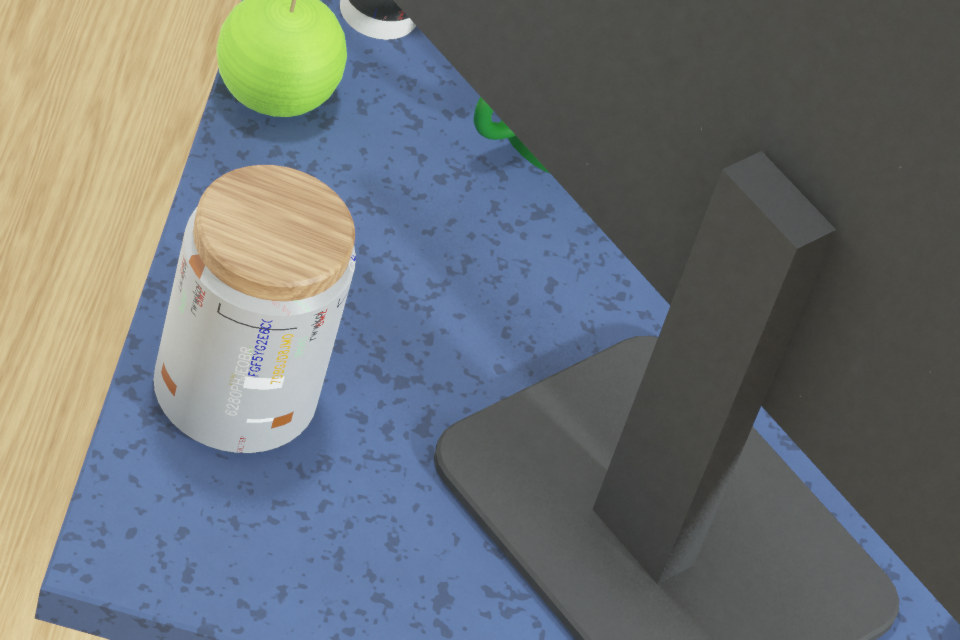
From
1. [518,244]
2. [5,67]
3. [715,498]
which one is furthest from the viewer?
[5,67]

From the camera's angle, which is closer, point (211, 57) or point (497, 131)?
point (497, 131)

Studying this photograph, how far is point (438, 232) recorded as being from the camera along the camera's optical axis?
203.2 cm

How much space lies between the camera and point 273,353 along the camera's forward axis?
1.837m

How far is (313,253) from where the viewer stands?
1818mm

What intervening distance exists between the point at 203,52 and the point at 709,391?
1445 mm

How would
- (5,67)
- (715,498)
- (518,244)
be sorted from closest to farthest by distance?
(715,498)
(518,244)
(5,67)

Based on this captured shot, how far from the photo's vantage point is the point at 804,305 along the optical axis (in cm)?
174.9

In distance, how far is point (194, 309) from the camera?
6.020 ft

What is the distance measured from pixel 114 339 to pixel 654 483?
1153 millimetres

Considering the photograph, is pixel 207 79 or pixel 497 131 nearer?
pixel 497 131

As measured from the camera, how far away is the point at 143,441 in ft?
6.227

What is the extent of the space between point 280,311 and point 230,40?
0.262m

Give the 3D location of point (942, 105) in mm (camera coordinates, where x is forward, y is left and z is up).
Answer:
(1613, -204, 94)

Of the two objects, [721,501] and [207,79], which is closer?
[721,501]

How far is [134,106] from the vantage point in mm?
3111

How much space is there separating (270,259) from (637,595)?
0.264 m

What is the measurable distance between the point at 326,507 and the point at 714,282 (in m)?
0.264

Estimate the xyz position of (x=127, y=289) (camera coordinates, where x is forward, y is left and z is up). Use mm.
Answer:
(2982, 287, 25)

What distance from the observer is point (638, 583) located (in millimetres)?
1892

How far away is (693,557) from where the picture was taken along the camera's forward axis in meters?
1.899

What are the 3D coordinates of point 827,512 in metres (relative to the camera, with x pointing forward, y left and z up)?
(1.948, -0.185, -0.102)

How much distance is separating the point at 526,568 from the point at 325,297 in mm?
182
